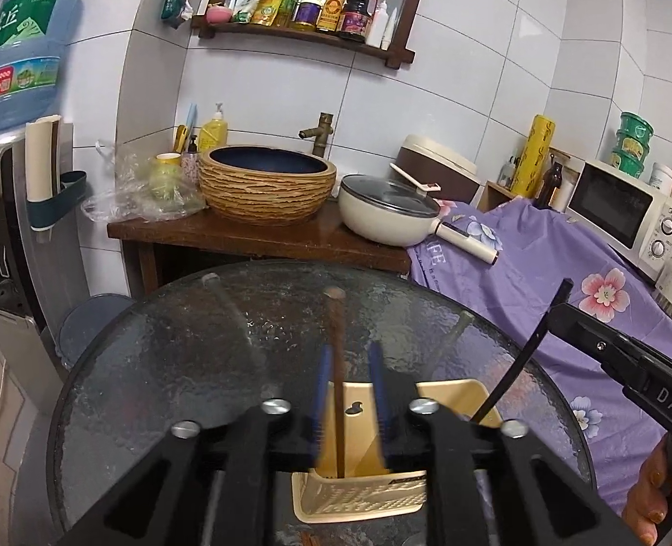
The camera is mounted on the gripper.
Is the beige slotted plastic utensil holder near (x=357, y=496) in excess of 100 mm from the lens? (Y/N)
Y
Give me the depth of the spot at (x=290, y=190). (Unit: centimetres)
65.8 cm
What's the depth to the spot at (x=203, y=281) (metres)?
0.500 m
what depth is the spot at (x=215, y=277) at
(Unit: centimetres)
51.6 cm
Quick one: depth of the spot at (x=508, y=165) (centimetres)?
106.8 cm
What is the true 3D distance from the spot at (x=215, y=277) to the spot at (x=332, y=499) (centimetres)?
44.2 cm
